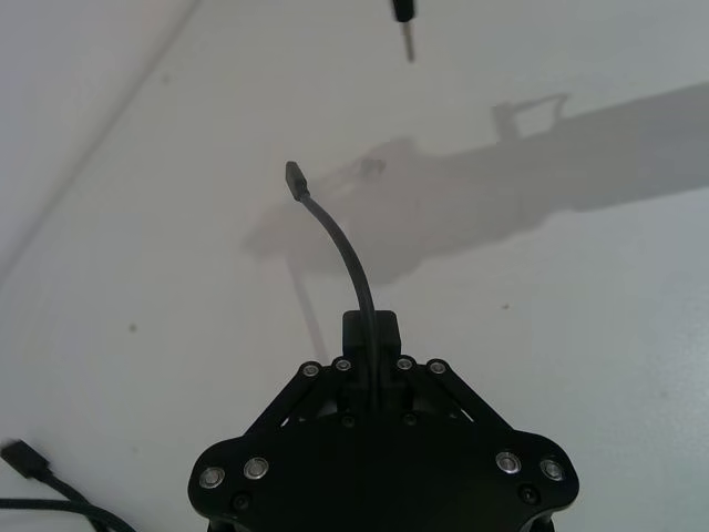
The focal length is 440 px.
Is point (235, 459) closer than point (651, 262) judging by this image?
Yes

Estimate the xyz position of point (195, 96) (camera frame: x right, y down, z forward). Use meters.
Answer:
(-0.146, -0.158, 0.400)

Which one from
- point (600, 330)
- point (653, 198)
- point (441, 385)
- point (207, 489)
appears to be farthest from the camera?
point (653, 198)

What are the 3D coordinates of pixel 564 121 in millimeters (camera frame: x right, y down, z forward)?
(141, -98, 290)

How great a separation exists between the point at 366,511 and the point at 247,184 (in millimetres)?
257

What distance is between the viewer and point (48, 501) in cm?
22.0

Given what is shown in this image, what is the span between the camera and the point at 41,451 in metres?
0.239

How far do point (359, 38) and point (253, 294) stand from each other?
0.274 meters

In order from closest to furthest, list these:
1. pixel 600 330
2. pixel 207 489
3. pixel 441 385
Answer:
pixel 207 489, pixel 441 385, pixel 600 330

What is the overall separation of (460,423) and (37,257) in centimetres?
35.0

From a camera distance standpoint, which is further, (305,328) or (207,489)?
(305,328)

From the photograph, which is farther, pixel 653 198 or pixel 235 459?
pixel 653 198

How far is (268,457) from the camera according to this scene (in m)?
0.108

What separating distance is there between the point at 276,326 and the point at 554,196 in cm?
17.7

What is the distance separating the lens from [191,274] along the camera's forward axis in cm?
27.7

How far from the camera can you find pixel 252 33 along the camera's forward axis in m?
0.448

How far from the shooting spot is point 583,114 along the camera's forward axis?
29.1 cm

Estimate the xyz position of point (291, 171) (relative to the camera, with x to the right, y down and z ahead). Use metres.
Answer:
(-0.043, -0.067, 0.303)

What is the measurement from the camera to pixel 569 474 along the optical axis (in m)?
0.104

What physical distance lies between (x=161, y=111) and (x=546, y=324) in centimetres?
37.8

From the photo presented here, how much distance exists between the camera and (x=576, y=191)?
0.832ft

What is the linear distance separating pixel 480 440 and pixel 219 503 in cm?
6.5

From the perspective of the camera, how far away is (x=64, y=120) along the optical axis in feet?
1.452
